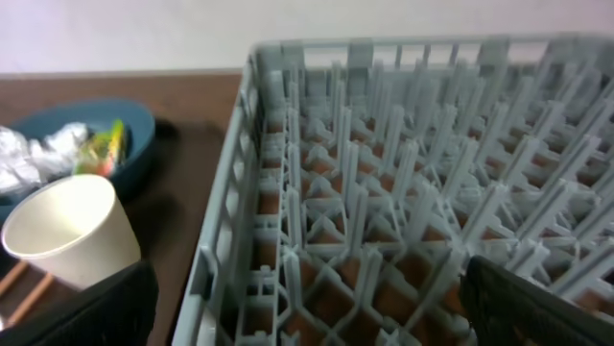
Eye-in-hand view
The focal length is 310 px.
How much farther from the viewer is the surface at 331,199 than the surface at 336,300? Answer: Relative to the camera, the surface at 331,199 is deeper than the surface at 336,300 by 0.064 m.
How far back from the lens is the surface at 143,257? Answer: In this image, the depth of the surface at 143,257 is roughly 0.300 m.
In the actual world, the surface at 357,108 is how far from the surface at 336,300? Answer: Going straight from the surface at 357,108 to the surface at 336,300 covers 0.280 m.
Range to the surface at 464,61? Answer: In this image, the depth of the surface at 464,61 is roughly 0.413 m.
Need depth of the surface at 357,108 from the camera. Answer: The range from the camera to the surface at 357,108 is 0.452 m.
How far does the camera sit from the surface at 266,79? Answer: The surface at 266,79 has a depth from the camera of 0.435 m.
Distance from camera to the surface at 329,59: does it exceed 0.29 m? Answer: Yes
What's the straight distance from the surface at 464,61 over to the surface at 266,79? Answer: Taking depth into account, the surface at 464,61 and the surface at 266,79 are 0.269 m apart.
